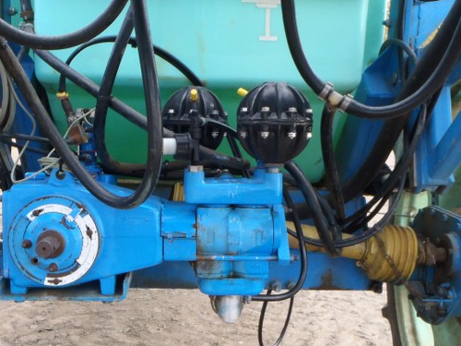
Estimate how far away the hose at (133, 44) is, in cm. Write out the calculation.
Edge pixels: (57, 90), (204, 83)
True size ≈ 41.3 cm
Size in the image = sqrt((204 - 57)^2 + (90 - 83)^2) = 147 px
Focal length ≈ 600 px
Depth = focal length * true size / size in the image = 600 * 41.3 / 147 = 168.6 cm
